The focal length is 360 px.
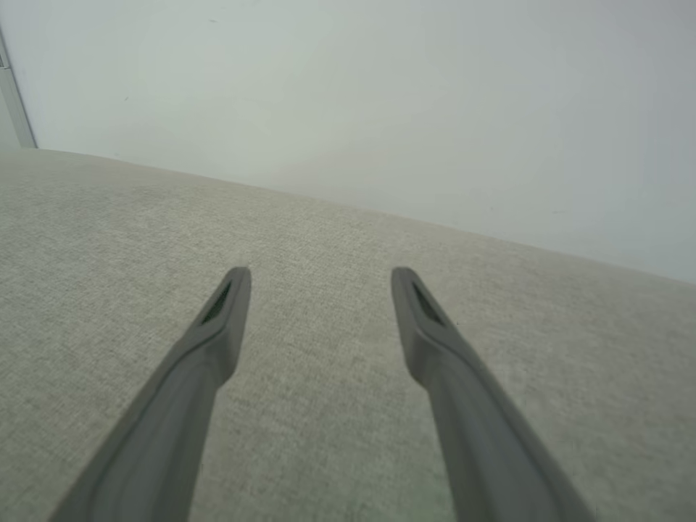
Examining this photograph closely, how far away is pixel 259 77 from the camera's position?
0.492 metres

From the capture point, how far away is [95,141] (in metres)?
0.677

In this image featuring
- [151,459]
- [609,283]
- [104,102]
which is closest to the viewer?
[151,459]

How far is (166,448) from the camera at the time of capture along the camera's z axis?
0.061m

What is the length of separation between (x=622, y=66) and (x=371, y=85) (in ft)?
0.848

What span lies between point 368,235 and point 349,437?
16.1 centimetres

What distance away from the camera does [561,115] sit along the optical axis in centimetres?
39.2

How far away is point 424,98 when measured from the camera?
0.431m

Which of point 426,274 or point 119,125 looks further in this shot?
point 119,125

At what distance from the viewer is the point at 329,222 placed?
0.888ft

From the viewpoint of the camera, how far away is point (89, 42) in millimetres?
575

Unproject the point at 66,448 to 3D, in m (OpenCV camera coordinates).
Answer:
(-0.088, 0.059, 0.099)

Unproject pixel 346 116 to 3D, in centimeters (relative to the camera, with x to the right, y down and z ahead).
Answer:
(-0.3, -19.5, 47.3)

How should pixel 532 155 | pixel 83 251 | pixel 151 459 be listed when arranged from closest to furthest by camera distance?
pixel 151 459, pixel 83 251, pixel 532 155

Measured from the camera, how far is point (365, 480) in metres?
0.104

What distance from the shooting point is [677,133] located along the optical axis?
363mm

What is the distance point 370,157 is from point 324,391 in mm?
405

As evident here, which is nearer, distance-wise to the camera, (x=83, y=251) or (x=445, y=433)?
(x=445, y=433)

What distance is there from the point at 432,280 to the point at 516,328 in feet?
0.162

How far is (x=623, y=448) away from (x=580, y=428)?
1.3 cm

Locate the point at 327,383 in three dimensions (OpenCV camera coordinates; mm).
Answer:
(-8, 46, 133)

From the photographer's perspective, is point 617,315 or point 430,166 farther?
point 430,166

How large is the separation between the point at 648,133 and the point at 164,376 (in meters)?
0.482
